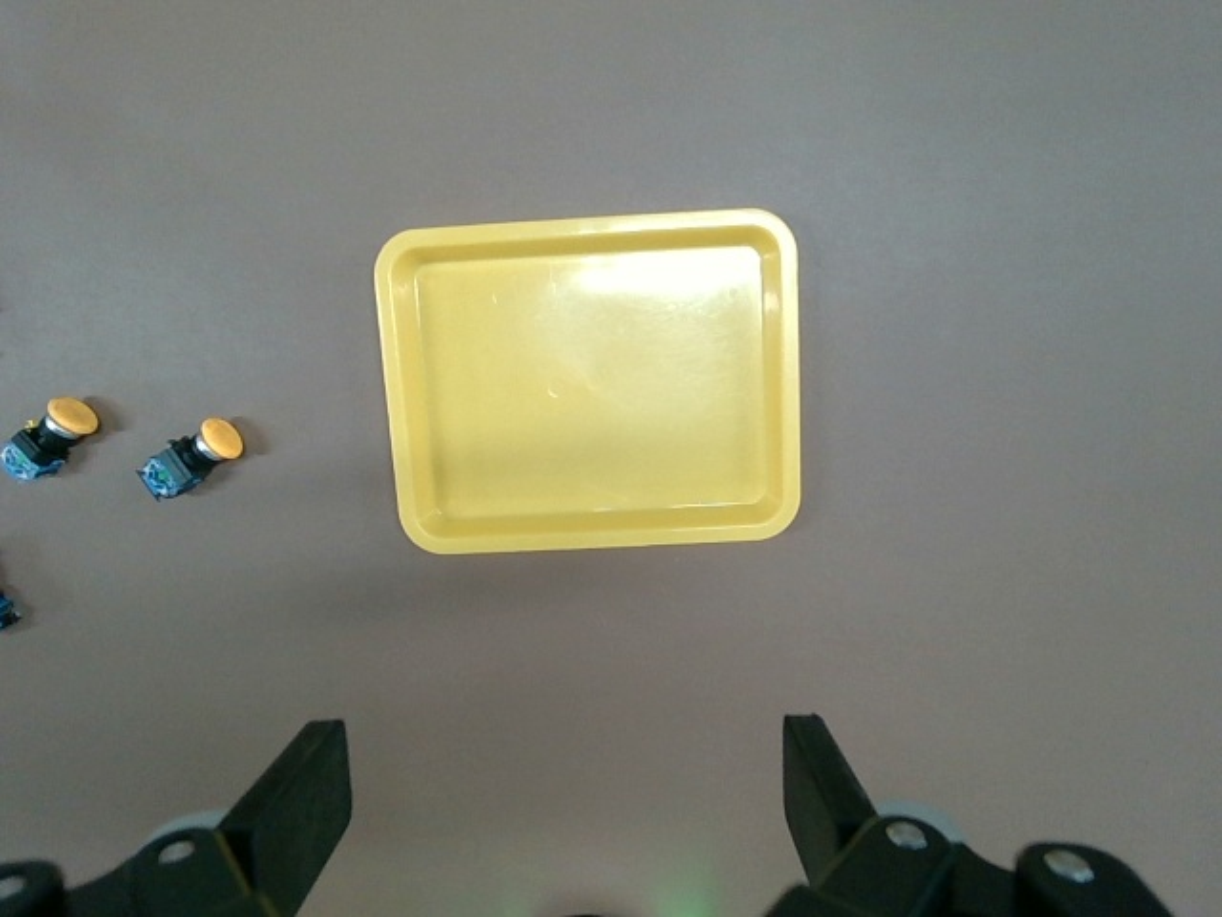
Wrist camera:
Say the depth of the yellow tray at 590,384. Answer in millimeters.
617 millimeters.
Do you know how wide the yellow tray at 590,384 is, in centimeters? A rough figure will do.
33 centimeters.
